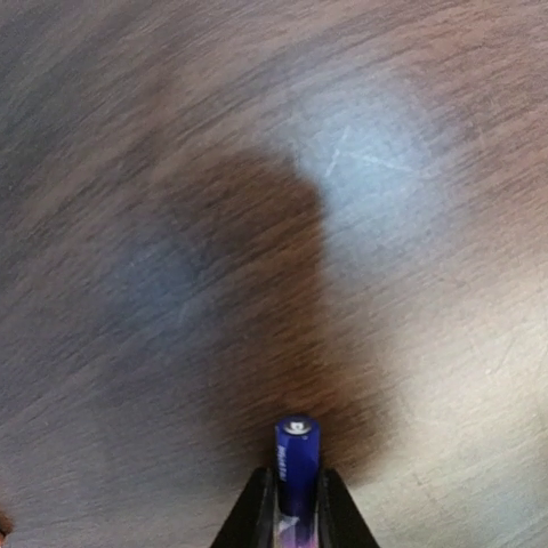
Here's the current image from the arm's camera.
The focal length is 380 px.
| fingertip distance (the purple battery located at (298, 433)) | 2 cm. |
